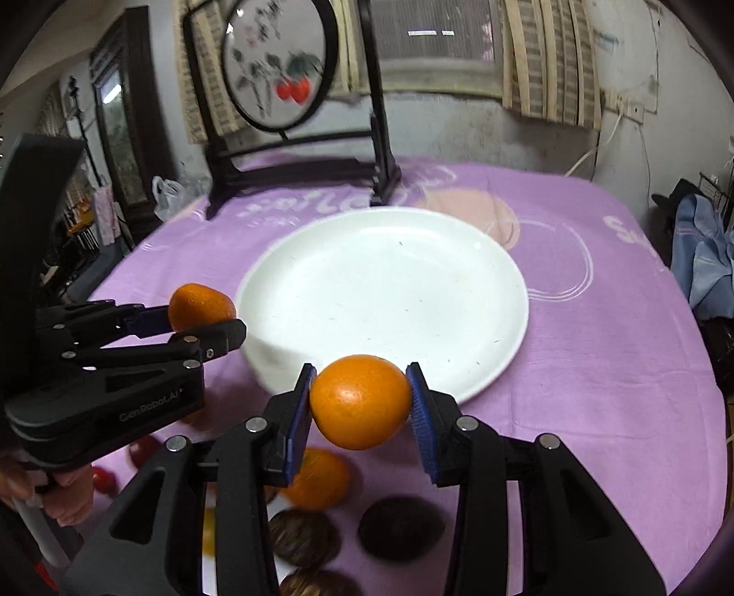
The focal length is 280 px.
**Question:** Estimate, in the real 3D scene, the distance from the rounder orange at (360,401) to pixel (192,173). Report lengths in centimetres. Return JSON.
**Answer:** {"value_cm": 168.7}

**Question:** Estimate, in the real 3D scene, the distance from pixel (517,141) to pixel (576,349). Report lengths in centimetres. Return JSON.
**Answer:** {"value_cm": 90.6}

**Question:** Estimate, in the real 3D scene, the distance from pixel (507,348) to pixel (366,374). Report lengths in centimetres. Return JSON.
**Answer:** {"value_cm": 12.6}

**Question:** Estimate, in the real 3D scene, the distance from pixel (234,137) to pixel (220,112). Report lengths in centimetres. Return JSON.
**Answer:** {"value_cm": 18.9}

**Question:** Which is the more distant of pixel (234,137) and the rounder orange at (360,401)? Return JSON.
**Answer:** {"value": "pixel (234,137)"}

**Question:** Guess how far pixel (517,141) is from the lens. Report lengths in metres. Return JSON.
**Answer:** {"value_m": 0.764}

